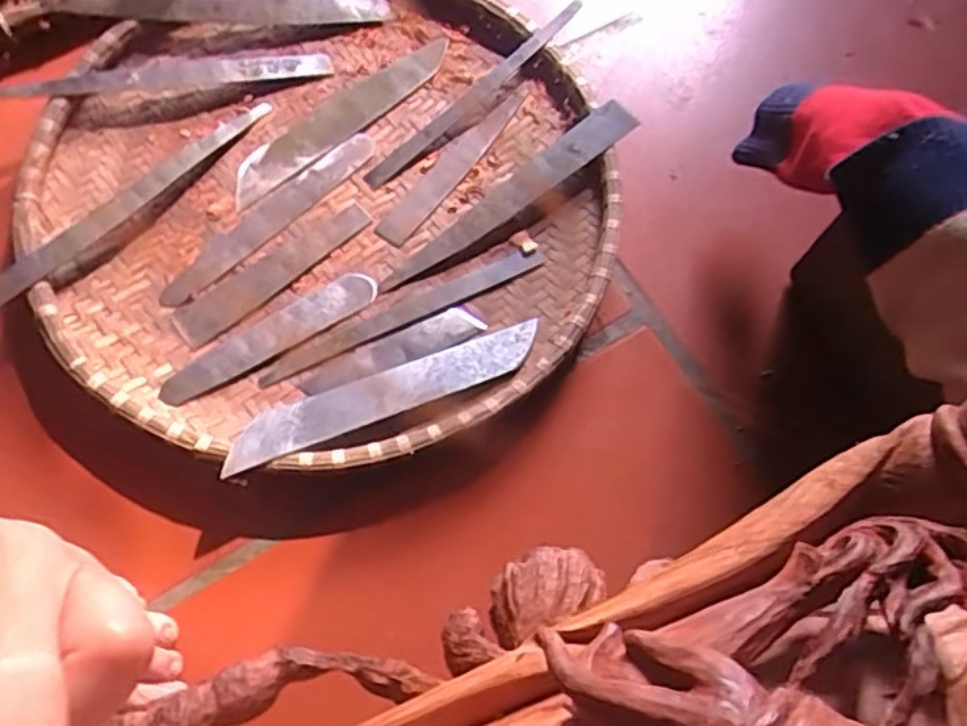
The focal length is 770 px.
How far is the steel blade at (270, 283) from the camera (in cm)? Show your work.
Opposite edges: (180, 334), (366, 213)
Physical span ~ 13.4 cm
Apparent span = sqrt((366 - 180)**2 + (334 - 213)**2) = 222 px
Distance from the camera = focal length * physical span / apparent span = 770 * 13.4 / 222 = 46.5 cm
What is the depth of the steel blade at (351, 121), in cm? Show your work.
Opposite edges: (235, 189), (447, 43)
Physical span ~ 16.6 cm
Apparent span = sqrt((447 - 235)**2 + (189 - 43)**2) = 257 px
Distance from the camera = focal length * physical span / apparent span = 770 * 16.6 / 257 = 49.7 cm
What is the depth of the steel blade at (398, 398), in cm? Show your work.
Opposite edges: (229, 452), (534, 338)
Physical span ~ 17.7 cm
Apparent span = sqrt((534 - 229)**2 + (452 - 338)**2) = 326 px
Distance from the camera = focal length * physical span / apparent span = 770 * 17.7 / 326 = 41.8 cm
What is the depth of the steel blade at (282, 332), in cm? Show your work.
Opposite edges: (161, 400), (373, 278)
Physical span ~ 14.0 cm
Apparent span = sqrt((373 - 161)**2 + (400 - 278)**2) = 245 px
Distance from the camera = focal length * physical span / apparent span = 770 * 14.0 / 245 = 44.0 cm
